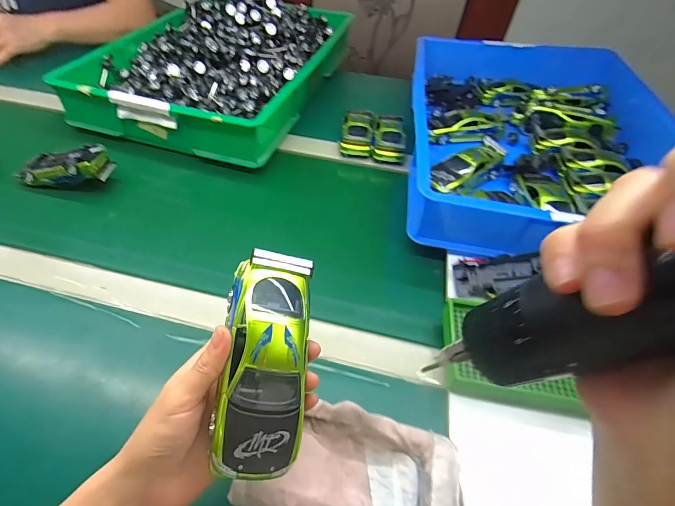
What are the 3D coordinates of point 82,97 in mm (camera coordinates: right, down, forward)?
(-392, -238, 558)

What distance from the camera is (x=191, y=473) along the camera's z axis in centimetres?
22.0

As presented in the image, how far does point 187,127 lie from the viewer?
550mm

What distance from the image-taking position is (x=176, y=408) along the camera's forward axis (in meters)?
0.211

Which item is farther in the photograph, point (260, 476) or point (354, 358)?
point (354, 358)

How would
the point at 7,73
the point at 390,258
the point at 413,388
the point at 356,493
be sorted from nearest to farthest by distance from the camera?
the point at 356,493 → the point at 413,388 → the point at 390,258 → the point at 7,73

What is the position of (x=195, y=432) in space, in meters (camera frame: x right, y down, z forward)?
(-0.083, 0.105, 0.219)

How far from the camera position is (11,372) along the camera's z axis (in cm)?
32.4

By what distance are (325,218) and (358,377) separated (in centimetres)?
34.1

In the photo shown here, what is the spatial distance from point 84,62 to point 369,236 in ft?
1.876

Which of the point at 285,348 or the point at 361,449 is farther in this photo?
the point at 361,449

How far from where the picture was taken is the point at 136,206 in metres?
0.572

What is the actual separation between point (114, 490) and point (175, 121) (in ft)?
1.563

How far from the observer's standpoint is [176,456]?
0.696 ft

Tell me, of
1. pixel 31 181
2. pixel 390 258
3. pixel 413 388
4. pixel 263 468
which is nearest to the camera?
pixel 263 468

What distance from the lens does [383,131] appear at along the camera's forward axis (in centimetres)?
62.5

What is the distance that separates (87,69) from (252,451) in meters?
0.695

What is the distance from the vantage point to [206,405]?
0.225 metres

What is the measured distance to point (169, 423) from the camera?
209mm

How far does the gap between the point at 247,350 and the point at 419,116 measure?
0.453 metres

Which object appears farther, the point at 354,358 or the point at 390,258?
the point at 390,258

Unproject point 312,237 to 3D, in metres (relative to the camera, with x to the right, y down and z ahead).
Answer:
(-0.044, -0.026, 0.669)

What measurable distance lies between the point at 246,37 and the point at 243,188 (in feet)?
1.066
